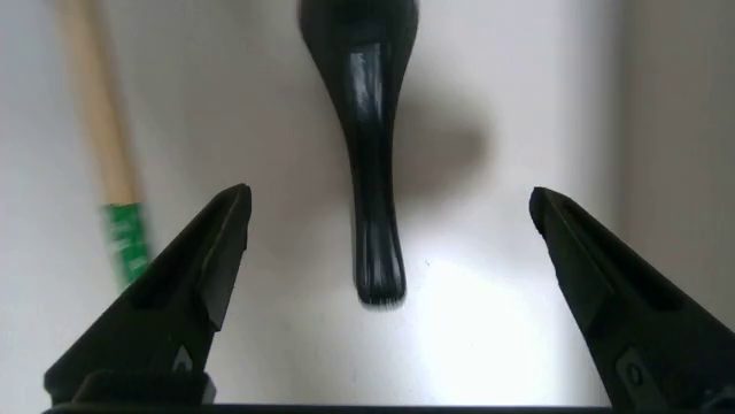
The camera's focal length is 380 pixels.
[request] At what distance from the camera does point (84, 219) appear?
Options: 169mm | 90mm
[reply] 169mm
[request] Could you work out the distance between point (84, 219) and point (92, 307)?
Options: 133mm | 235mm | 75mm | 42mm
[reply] 42mm
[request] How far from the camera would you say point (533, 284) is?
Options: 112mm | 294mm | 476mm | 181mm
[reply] 181mm
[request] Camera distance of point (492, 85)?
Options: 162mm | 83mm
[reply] 162mm
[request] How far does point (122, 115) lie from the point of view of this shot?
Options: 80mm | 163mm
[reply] 163mm
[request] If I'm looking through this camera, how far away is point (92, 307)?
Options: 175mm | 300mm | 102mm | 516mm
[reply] 175mm
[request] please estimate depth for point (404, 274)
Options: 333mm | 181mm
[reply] 181mm
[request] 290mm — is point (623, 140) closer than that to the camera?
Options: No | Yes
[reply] Yes
